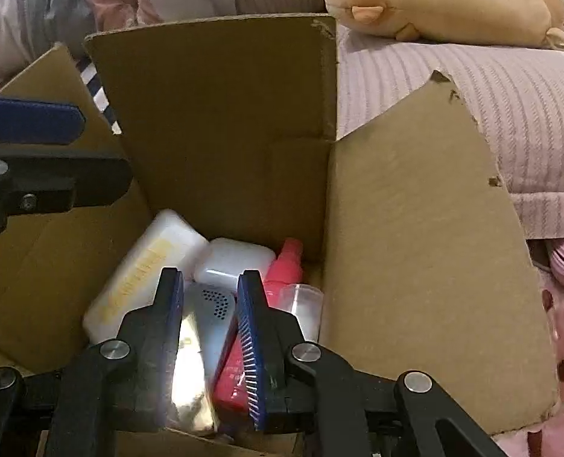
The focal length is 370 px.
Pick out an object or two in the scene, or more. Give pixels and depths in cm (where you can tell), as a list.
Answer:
- yellow label (143, 275): 18.9 cm
- white case (235, 264)
- pink spray bottle (286, 264): 23.9 cm
- clear cup (304, 300)
- open cardboard box (217, 89): 17.5 cm

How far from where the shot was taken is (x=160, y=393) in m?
0.068

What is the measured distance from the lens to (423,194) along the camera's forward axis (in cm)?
12.7

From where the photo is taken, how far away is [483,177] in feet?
0.361

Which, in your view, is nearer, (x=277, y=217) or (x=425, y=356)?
(x=425, y=356)

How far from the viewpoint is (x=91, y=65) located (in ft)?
1.760

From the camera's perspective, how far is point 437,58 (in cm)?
29.0

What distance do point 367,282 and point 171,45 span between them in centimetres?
13.8

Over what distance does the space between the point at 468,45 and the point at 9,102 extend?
414 mm

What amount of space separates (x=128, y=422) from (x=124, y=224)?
0.596ft

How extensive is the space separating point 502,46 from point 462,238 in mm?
344

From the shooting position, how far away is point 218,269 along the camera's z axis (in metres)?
0.239

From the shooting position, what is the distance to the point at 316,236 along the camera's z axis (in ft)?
0.815

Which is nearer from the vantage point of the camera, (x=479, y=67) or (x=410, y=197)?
(x=410, y=197)

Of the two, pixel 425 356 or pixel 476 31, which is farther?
pixel 476 31

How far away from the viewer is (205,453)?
9.7cm

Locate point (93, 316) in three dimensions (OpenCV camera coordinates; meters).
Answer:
(-0.100, 0.051, 0.180)

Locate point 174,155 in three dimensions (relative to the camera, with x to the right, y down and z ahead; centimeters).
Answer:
(-6.3, -4.4, 21.1)
